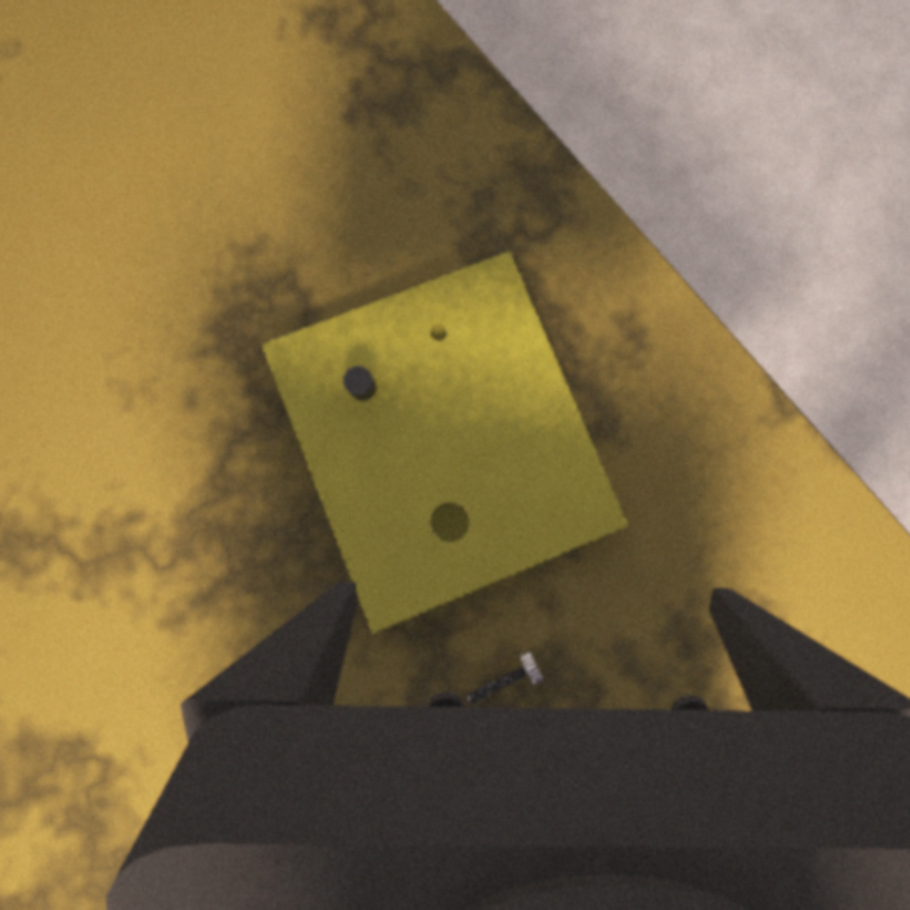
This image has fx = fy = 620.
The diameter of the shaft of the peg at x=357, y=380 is 11 mm.
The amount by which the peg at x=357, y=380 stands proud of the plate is 12 mm.
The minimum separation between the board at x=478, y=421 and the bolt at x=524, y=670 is 29 mm.
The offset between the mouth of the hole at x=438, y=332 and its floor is 5 mm.
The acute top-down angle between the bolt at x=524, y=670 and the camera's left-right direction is 26°.
